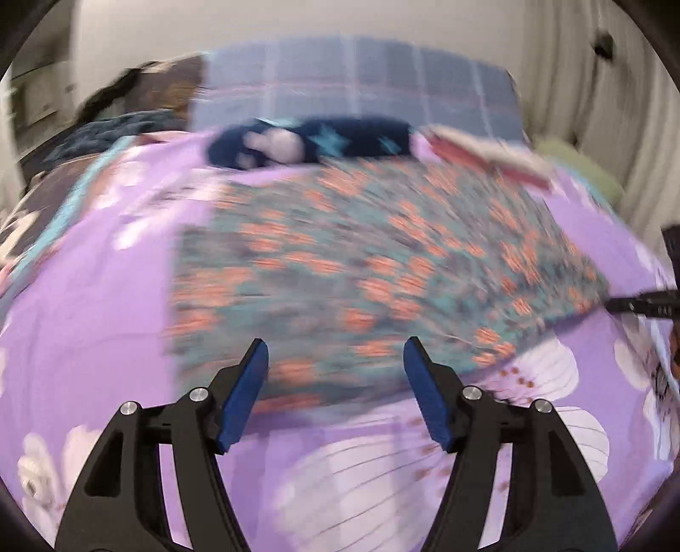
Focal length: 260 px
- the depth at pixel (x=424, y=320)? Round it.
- Estimated at 17 centimetres.
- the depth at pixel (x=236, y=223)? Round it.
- Estimated at 23 centimetres.
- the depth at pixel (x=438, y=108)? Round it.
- Estimated at 87 centimetres.
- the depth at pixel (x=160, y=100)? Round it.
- Estimated at 75 centimetres.
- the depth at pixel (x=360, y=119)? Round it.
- Estimated at 37 centimetres.
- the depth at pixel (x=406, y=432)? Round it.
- Estimated at 12 centimetres.
